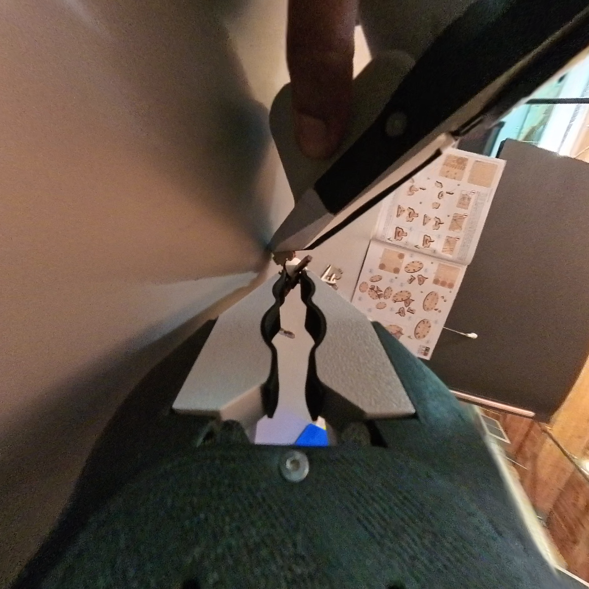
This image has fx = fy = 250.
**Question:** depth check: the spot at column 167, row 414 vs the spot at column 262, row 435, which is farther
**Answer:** the spot at column 262, row 435

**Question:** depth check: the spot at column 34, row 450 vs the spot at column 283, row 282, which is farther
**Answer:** the spot at column 283, row 282

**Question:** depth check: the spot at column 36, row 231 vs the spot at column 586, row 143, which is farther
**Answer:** the spot at column 586, row 143

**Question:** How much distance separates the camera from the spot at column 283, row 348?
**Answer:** around 23.5 centimetres

